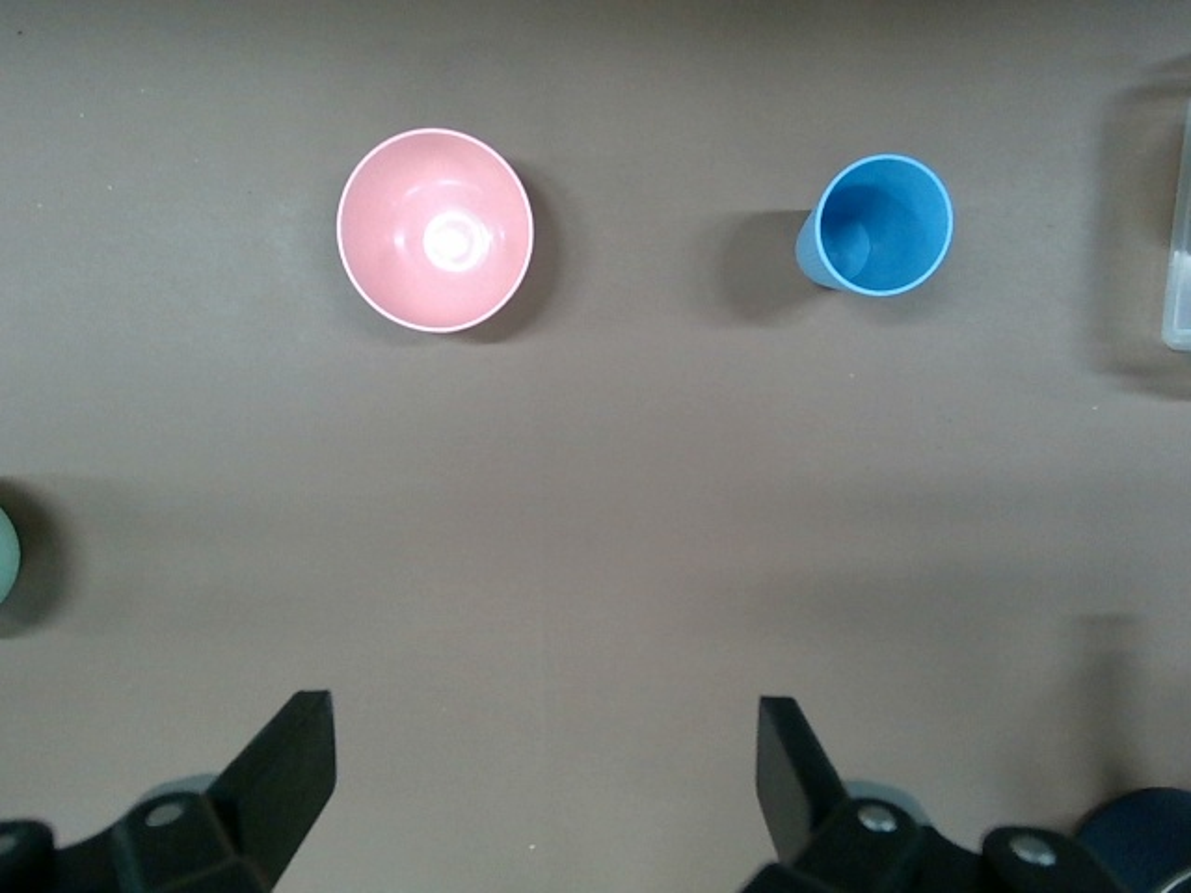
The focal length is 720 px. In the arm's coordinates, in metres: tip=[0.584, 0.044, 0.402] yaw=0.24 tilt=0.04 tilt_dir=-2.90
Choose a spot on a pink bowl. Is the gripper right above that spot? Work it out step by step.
Pink bowl: pixel (436, 218)
Going straight down, the gripper lands at: (600, 466)
Error right in the image ≈ -0.120 m
Error up in the image ≈ 0.187 m
Image right, in the arm's axes = (cos(yaw), sin(yaw)) = (cos(0.24), sin(0.24)) = (0.971, 0.238)
Image up, in the arm's axes = (-sin(yaw), cos(yaw)) = (-0.238, 0.971)
Move = error right × image right + error up × image up = -0.120 × (0.971, 0.238) + 0.187 × (-0.238, 0.971) = (-0.161, 0.153) m
Goal = tip + move = (0.584, 0.044) + (-0.161, 0.153) = (0.423, 0.197) m
Distance to move = √((-0.161)² + 0.153²) = 0.222 m
Lined up (within 0.02 m)? 0.222 ≥ 0.02, so no
